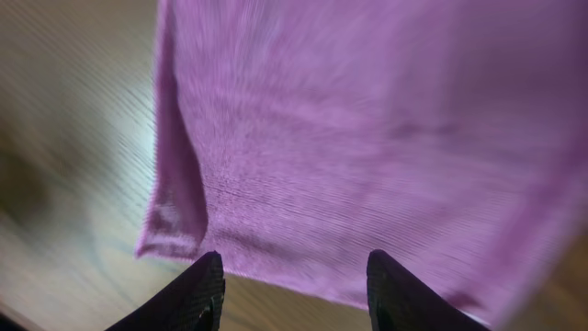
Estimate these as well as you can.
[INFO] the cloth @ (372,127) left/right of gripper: Right.
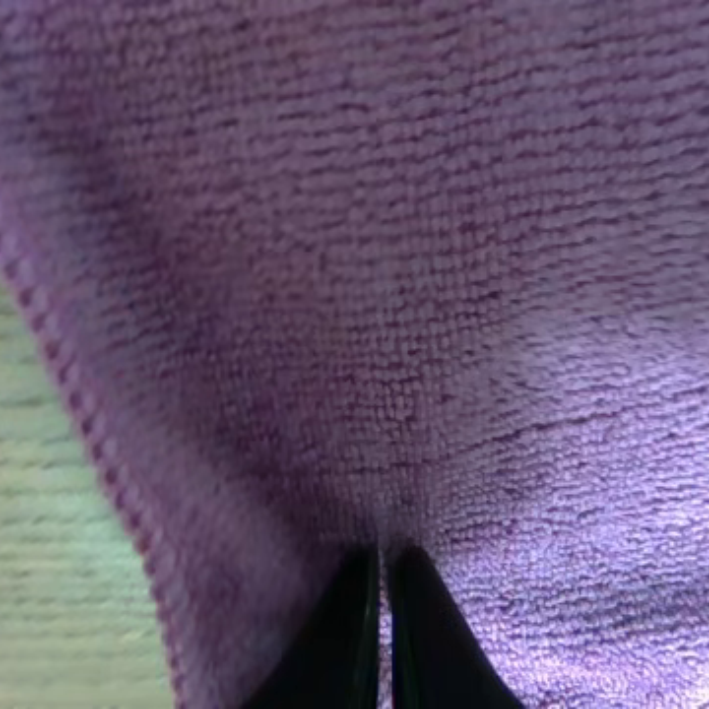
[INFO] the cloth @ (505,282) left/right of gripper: Right.
